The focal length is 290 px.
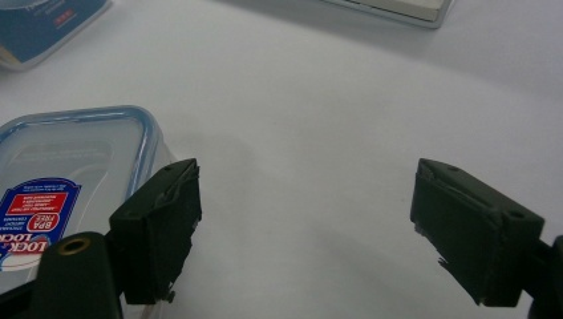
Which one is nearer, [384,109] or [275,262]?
[275,262]

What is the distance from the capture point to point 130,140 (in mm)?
135

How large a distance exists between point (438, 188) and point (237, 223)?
11.1 centimetres

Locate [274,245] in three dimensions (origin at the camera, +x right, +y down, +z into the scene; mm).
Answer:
(-4, 46, 154)

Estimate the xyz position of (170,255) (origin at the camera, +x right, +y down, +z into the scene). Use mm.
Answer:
(-28, 25, 73)

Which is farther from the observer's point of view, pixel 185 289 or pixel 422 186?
pixel 185 289

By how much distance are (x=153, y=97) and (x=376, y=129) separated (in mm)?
164

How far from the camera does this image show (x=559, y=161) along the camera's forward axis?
0.520ft

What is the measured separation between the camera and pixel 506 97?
0.599 ft

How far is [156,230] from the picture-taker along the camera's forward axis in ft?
0.219

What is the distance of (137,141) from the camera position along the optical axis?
0.134 metres

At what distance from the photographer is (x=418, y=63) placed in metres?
0.205

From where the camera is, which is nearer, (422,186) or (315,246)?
(422,186)

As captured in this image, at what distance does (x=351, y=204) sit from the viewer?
0.160 m

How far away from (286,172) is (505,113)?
140mm

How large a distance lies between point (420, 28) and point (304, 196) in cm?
16.4

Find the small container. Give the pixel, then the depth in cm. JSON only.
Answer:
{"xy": [72, 180], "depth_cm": 12.7}

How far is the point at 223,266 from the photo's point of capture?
0.498 ft
